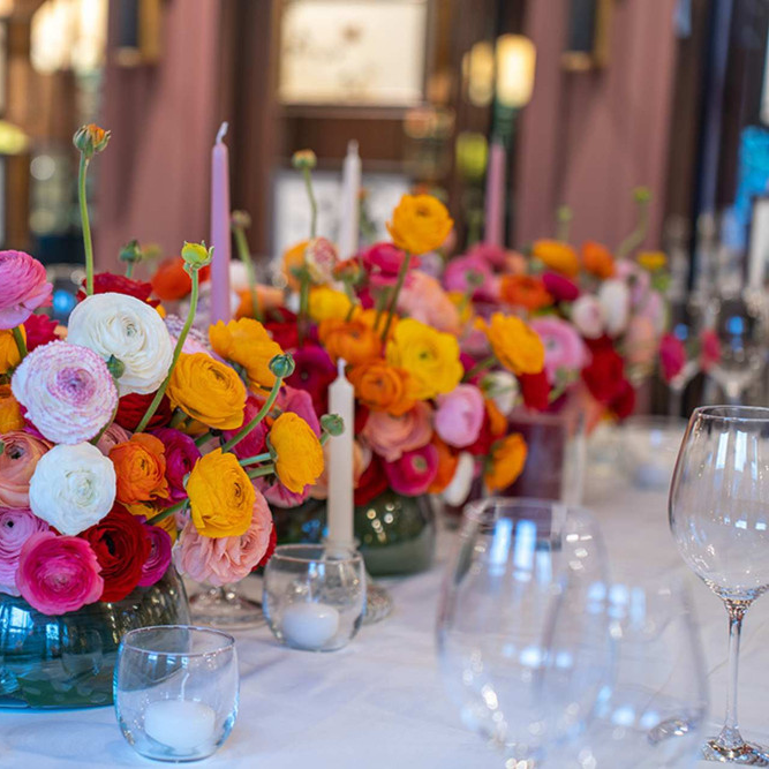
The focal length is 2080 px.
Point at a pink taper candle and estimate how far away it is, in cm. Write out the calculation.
Position in the image: (220, 233)
Edge pixels: (220, 125), (225, 321)
Size in the image = sqrt((225 - 220)^2 + (321 - 125)^2) = 196 px
Real size: about 15.4 cm
Distance = focal length * real size / size in the image = 2080 * 15.4 / 196 = 163.4 cm
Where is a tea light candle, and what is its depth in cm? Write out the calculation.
Position in the image: (180, 723)
Edge pixels: (144, 720), (215, 726)
Size in the image = sqrt((215 - 144)^2 + (726 - 720)^2) = 71 px
Real size: about 4.3 cm
Distance = focal length * real size / size in the image = 2080 * 4.3 / 71 = 126.0 cm
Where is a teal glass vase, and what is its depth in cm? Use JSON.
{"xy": [28, 641], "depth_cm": 134.6}
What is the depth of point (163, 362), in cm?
133.8
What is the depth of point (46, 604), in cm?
131.2
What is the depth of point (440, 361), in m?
1.682
